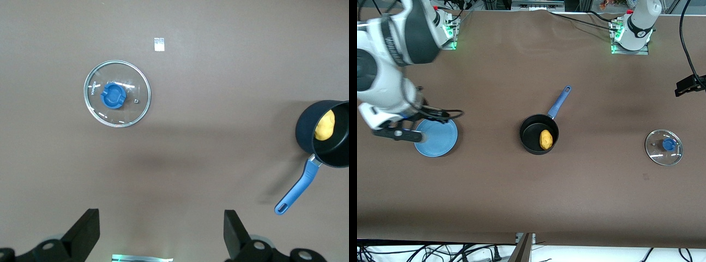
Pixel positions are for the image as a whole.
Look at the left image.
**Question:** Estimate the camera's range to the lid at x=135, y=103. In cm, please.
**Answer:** 55.3

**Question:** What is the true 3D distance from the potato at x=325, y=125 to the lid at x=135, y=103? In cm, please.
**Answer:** 49.7

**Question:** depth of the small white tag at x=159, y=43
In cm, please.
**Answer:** 52.0

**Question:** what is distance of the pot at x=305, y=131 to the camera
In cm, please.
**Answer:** 54.2

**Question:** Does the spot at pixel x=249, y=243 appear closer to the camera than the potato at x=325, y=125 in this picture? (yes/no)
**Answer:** yes

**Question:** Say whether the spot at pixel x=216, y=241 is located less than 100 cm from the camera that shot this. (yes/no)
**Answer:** yes

